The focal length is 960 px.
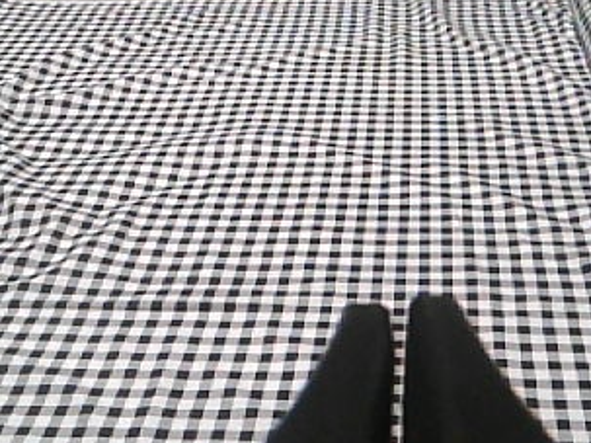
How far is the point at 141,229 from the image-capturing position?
96.5cm

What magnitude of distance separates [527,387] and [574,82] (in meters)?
0.531

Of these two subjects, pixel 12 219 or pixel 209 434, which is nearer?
pixel 209 434

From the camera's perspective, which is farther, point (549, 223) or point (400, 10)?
point (400, 10)

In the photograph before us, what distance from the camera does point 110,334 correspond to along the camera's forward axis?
836mm

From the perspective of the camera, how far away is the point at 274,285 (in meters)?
0.870

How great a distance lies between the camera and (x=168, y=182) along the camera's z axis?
3.392 ft

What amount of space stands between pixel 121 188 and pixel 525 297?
1.447ft

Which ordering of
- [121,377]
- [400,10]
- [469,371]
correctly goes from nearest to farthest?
[469,371], [121,377], [400,10]

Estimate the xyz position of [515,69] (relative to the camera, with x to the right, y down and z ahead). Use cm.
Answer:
(27.9, -19.2, 119.3)

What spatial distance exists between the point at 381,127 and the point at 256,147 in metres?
0.144

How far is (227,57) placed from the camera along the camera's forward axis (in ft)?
4.261

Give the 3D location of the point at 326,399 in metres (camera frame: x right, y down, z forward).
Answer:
(0.003, 0.017, 0.095)

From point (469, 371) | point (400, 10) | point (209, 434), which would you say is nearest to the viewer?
point (469, 371)

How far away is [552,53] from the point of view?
1223 mm

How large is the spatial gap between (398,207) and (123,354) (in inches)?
11.93

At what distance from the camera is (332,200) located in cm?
97.8

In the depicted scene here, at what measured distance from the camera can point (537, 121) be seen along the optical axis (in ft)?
3.527

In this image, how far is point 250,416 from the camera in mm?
743

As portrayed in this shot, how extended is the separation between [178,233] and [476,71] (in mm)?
470

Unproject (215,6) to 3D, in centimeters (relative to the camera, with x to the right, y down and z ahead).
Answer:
(-12.4, -33.1, 148.4)

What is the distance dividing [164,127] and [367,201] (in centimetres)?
29.6
